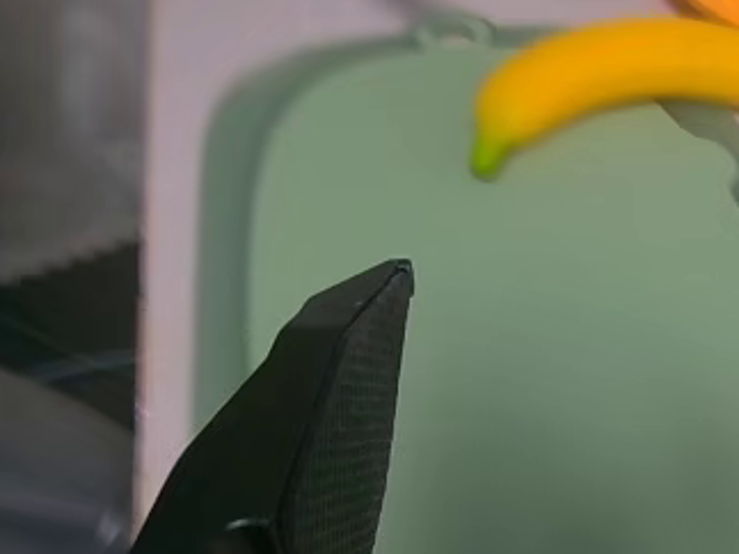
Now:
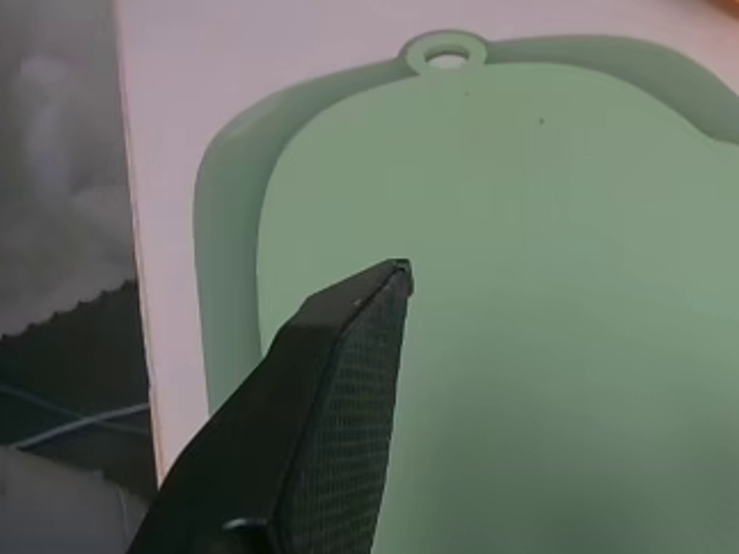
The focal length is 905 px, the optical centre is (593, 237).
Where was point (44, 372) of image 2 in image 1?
[57, 313]
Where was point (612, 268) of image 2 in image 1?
[575, 241]
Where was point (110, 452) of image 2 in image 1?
[112, 396]
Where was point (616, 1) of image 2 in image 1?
[617, 0]
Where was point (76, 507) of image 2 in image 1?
[74, 435]
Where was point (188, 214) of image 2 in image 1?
[198, 157]
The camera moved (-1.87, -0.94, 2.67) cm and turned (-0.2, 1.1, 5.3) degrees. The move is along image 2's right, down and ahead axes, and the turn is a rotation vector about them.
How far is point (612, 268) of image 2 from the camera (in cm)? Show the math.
Same point in image 1: (575, 241)
Lens distortion: small
With the camera's turn undone = (575, 241) rotated by (0.2, -1.1, -5.3) degrees = (558, 240)
Parallax in x = 558 − 612 = -54 px
Pixels from centre = 558 − 593 = -35 px
Depth = (focal length × move right − pixels from centre × move ahead) / parallax = (905 × (-1.87) − (-35) × 2.67) / (-54) = (-1692.35 − (-93.45)) / (-54) = -1598.9 / (-54) = 29.6 cm
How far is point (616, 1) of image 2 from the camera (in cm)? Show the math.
Same point in image 1: (617, 0)
Lens distortion: small
With the camera's turn undone = (617, 0) rotated by (0.2, -1.1, -5.3) degrees = (578, -4)
Parallax in x = 578 − 616 = -38 px
Pixels from centre = 578 − 593 = -15 px
Depth = (focal length × move right − pixels from centre × move ahead) / parallax = (905 × (-1.87) − (-15) × 2.67) / (-38) = (-1692.35 − (-40.05)) / (-38) = -1652.3 / (-38) = 43.5 cm
